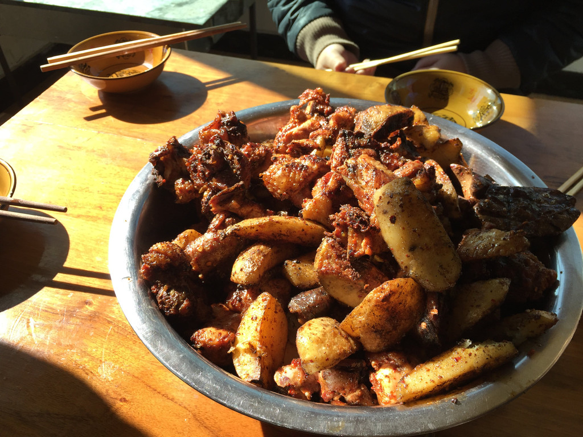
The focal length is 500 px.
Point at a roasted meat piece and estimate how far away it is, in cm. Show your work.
Position in the image: (528, 210)
Edges: (475, 205), (579, 214)
Apparent span = sqrt((579 - 475)^2 + (214 - 205)^2) = 104 px
Actual span ≈ 7.6 cm
Distance from the camera = focal length * actual span / apparent span = 500 * 7.6 / 104 = 36.5 cm
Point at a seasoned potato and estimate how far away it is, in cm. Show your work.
Position in the image: (454, 368)
Edges: (395, 391), (513, 345)
Apparent span = sqrt((513 - 395)^2 + (391 - 345)^2) = 127 px
Actual span ≈ 7.7 cm
Distance from the camera = focal length * actual span / apparent span = 500 * 7.7 / 127 = 30.3 cm
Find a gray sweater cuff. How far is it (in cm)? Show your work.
Position in the image: (321, 38)
Edges: (295, 44), (345, 33)
Apparent span = sqrt((345 - 295)^2 + (44 - 33)^2) = 51 px
Actual span ≈ 7.9 cm
Distance from the camera = focal length * actual span / apparent span = 500 * 7.9 / 51 = 77.5 cm
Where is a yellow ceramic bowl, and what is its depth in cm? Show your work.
Position in the image: (447, 97)
Edges: (389, 83), (504, 108)
Apparent span = sqrt((504 - 389)^2 + (108 - 83)^2) = 118 px
Actual span ≈ 13.1 cm
Distance from the camera = focal length * actual span / apparent span = 500 * 13.1 / 118 = 55.5 cm
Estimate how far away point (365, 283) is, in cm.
32.3
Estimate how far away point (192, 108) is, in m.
0.600
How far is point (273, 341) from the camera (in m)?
0.330
